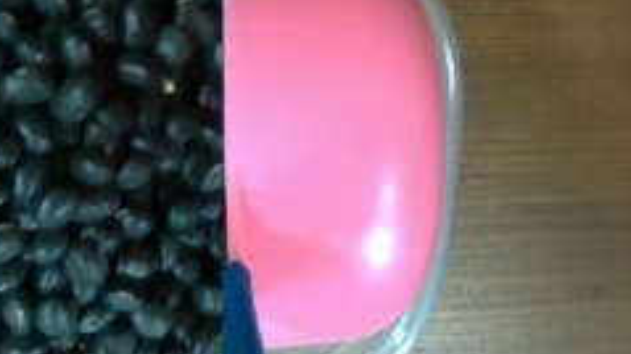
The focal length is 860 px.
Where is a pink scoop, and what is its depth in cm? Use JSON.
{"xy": [333, 64], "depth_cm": 12.7}
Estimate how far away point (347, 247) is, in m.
0.128
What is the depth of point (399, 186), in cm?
12.7
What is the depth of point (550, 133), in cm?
27.9
